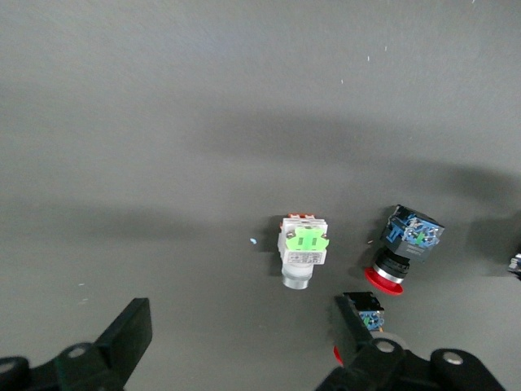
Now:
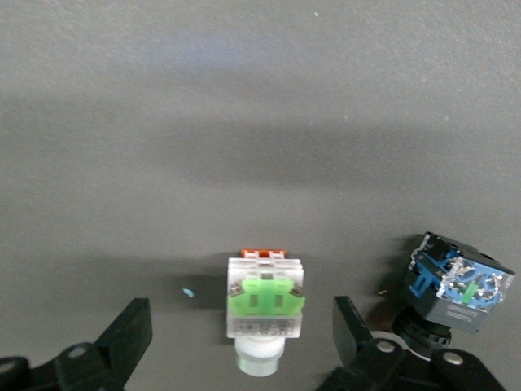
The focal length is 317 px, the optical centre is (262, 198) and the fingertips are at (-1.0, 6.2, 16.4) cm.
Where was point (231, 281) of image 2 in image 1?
[286, 230]
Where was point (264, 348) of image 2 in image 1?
[301, 271]
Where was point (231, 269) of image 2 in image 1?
[286, 223]
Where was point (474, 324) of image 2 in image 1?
[422, 257]
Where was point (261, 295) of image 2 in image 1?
[305, 238]
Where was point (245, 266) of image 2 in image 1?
[294, 222]
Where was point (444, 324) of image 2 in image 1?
[405, 256]
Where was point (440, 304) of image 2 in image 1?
[403, 244]
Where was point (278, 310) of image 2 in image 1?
[313, 247]
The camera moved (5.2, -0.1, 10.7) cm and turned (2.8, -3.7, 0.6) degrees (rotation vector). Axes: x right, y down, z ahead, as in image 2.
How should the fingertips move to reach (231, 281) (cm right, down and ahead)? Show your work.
Match in image 1: (286, 230)
Lens distortion: small
Corrected for the turn = (286, 230) rotated by (-2.8, 3.7, -0.6) degrees = (307, 246)
Disparity in x = 307 − 231 = 76 px
Pixels from centre = 307 − 262 = 45 px
Depth = (focal length × move right − pixels from centre × move ahead) ÷ disparity = (317 × 5.2 − 45 × 10.7) ÷ 76 = (1648.4 − 481.5) ÷ 76 = 1166.9 ÷ 76 = 15.4 cm
Right of the camera = (x − centre x) × depth ÷ focal length = (231 − 262) × 15.4 ÷ 317 = -1.5 cm
Down from the camera = (y − centre y) × depth ÷ focal length = (281 − 198) × 15.4 ÷ 317 = 4.0 cm
Offset = (right, down, depth) − fingertips = (-1.5, 4.0, 15.4) − (-1.0, 6.2, 16.4) = (-0.5, -2.2, -1.0) cm
Would the fingertips close on that exact spot? no
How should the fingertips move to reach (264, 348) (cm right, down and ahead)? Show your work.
Match in image 1: (301, 271)
Lens distortion: small
Corrected for the turn = (301, 271) rotated by (-2.8, 3.7, -0.6) degrees = (323, 288)
Disparity in y = 288 − 348 = -60 px
Pixels from centre = 288 − 198 = 90 px
Depth = (focal length × move down − pixels from centre × move ahead) ÷ disparity = (317 × (-0.1) − 90 × 10.7) ÷ (-60) = (-31.7 − 963) ÷ (-60) = -994.7 ÷ (-60) = 16.6 cm
Right of the camera = (x − centre x) × depth ÷ focal length = (264 − 262) × 16.6 ÷ 317 = 0.1 cm
Down from the camera = (y − centre y) × depth ÷ focal length = (348 − 198) × 16.6 ÷ 317 = 7.9 cm
Offset = (right, down, depth) − fingertips = (0.1, 7.9, 16.6) − (-1.0, 6.2, 16.4) = (1.1, 1.7, 0.2) cm
Would the fingertips close on that exact spot? maybe
